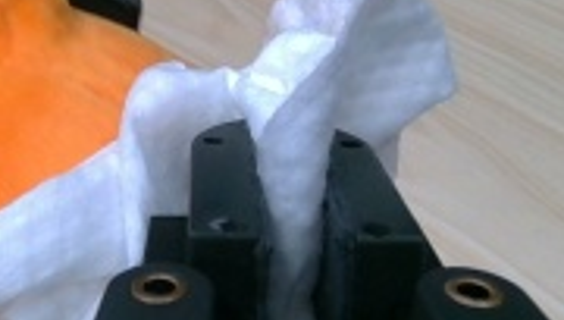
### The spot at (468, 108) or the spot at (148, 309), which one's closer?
the spot at (148, 309)

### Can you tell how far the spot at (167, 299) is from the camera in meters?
0.066 m

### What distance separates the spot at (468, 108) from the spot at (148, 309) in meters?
0.228 m

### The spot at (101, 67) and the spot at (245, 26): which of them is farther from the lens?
the spot at (245, 26)

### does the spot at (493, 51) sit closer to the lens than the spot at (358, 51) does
no

